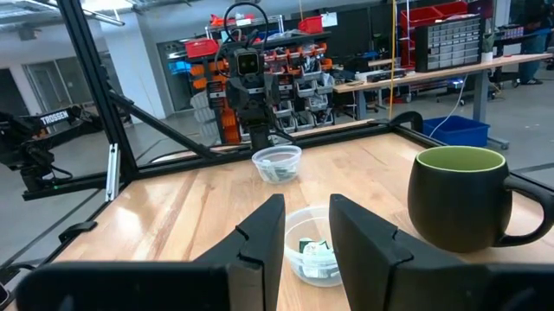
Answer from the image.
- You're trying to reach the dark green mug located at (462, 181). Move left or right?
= right
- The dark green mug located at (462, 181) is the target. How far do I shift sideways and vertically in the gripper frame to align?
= right 6.8 inches, down 2.6 inches
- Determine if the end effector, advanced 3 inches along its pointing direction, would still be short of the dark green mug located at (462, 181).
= yes
